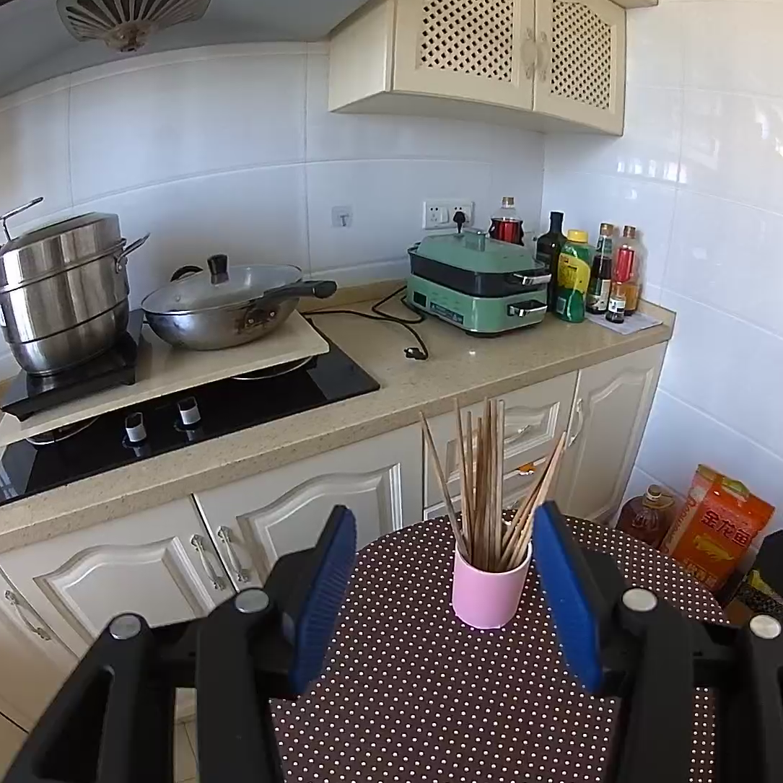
Q: Which side of the steel pot at column 231, row 305 do I nudge, left or right, so it ends up closer to the middle of the image?
A: left
Q: If the robot turned its wrist camera as little as possible so that the steel pot at column 231, row 305 ended up dead centre, would it turn left or right?
A: left
